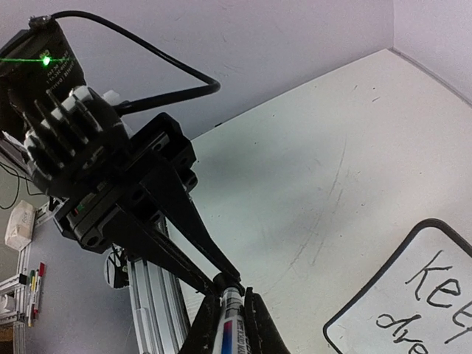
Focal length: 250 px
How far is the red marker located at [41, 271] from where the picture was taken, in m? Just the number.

0.526

